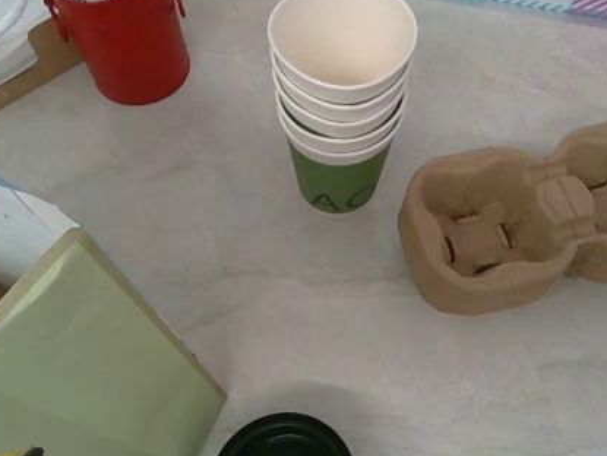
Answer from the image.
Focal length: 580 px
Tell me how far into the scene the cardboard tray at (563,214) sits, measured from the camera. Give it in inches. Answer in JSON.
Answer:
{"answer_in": 14.8}
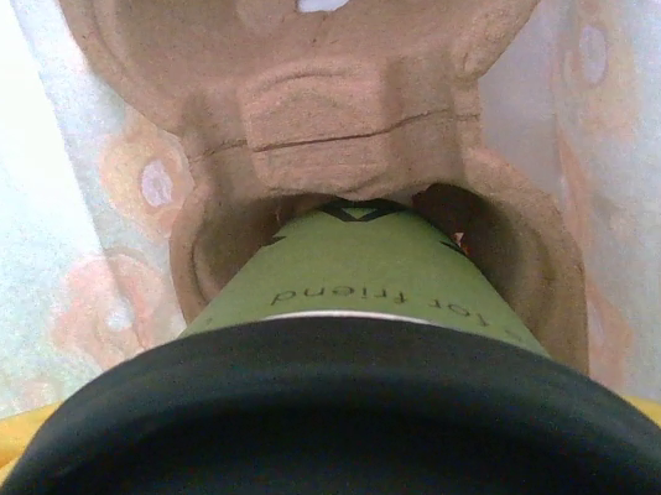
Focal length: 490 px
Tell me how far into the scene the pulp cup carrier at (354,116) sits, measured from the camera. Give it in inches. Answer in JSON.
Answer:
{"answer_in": 4.0}
